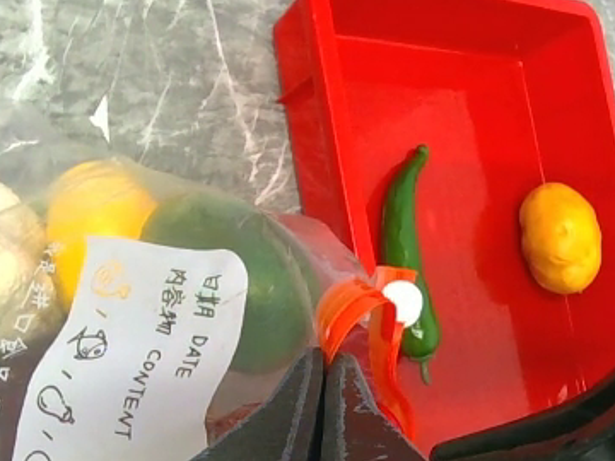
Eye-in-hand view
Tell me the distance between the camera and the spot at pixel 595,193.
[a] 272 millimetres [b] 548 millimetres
b
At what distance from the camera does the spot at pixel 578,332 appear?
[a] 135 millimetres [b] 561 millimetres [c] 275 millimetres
b
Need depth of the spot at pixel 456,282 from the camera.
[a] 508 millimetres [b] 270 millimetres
a
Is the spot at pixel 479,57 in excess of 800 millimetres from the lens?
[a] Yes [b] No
b
